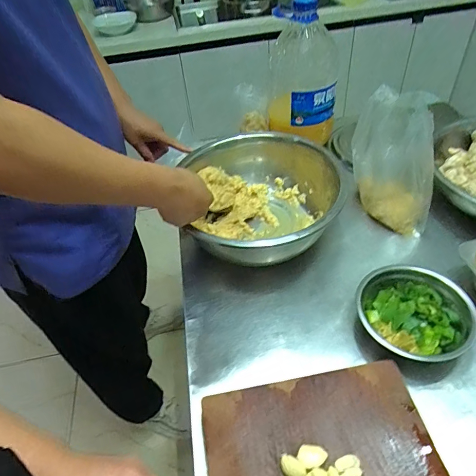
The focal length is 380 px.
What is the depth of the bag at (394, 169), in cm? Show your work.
Opposite edges: (413, 91), (405, 235)
Physical span: about 26.8 cm
Span in the image = sqrt((413 - 405)^2 + (235 - 91)^2) = 144 px
Distance from the camera = focal length * physical span / span in the image = 380 * 26.8 / 144 = 70.7 cm
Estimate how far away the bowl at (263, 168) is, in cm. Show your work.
Opposite edges: (176, 166), (340, 166)
Physical span: about 32.6 cm
Span in the image = 340 - 176 = 164 px
Distance from the camera = focal length * physical span / span in the image = 380 * 32.6 / 164 = 75.5 cm
